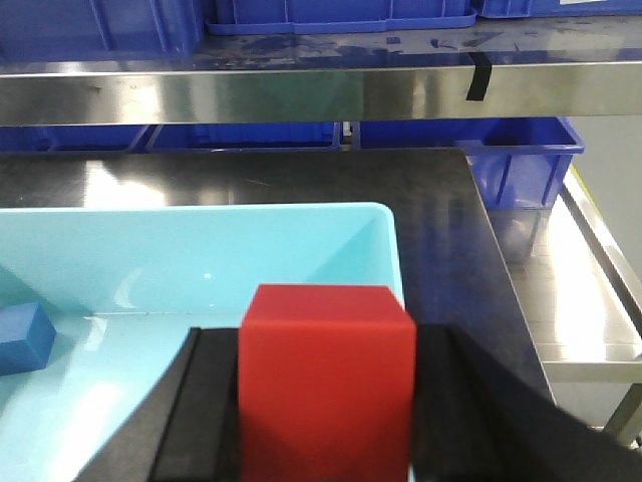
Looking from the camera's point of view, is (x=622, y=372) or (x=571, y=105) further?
(x=622, y=372)

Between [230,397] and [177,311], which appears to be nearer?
[230,397]

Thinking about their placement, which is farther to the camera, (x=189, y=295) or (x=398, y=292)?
(x=189, y=295)

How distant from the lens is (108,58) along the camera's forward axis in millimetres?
568

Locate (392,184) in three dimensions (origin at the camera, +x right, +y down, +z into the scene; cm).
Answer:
(7.5, -4.1, 52.0)

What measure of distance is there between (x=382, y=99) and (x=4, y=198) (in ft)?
1.359

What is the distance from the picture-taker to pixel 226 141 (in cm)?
125.5

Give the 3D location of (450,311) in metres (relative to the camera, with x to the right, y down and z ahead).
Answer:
(0.101, 0.069, 0.387)

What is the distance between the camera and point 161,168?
1.836ft

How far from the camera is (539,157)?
3.424ft

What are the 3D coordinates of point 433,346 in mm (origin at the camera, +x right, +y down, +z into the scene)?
(22, 24, 97)

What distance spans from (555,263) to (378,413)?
102.2 centimetres

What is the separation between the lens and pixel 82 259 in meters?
0.360

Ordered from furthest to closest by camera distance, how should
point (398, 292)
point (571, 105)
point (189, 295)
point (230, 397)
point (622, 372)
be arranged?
point (622, 372), point (571, 105), point (189, 295), point (398, 292), point (230, 397)

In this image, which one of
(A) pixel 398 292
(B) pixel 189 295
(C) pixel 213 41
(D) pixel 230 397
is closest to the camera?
(D) pixel 230 397

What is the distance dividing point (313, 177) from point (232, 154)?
0.356 feet

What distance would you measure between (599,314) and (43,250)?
893 millimetres

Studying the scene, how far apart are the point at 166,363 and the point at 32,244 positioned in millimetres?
126

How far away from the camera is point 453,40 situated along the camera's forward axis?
1.989 ft

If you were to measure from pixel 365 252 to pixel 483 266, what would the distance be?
5.17 inches

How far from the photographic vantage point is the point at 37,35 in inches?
22.41

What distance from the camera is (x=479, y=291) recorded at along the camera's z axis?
40.3 centimetres

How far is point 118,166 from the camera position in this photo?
0.568 metres
